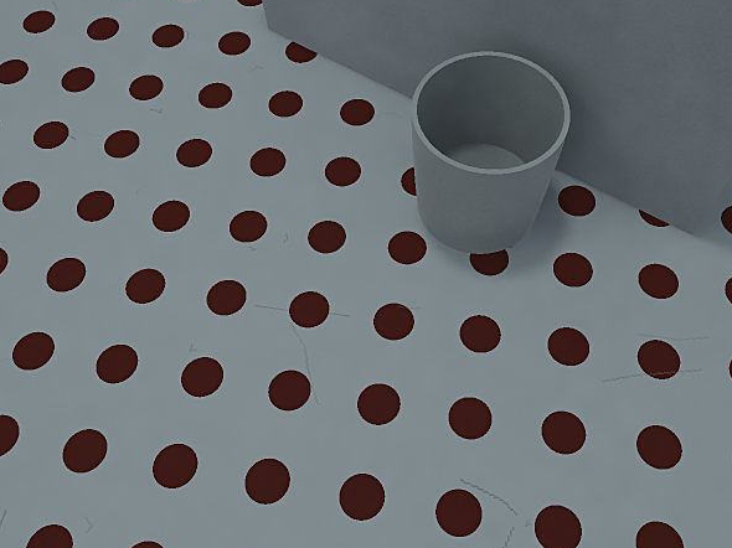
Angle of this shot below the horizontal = 62°
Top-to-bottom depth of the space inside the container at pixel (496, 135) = 45 millimetres
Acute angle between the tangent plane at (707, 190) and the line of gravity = 0°
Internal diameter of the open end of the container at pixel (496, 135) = 48 millimetres
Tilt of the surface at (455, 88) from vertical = 2°
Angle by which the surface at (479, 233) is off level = 86°
